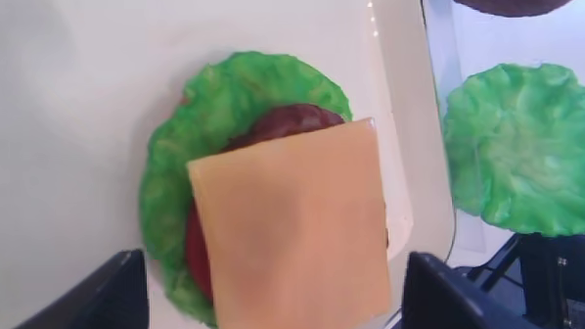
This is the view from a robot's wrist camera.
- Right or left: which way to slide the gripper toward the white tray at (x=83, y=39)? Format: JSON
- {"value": "left"}
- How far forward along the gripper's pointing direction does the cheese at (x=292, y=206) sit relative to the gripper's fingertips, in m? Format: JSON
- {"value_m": 0.045}
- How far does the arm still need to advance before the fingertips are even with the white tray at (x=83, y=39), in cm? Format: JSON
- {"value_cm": 7.0}
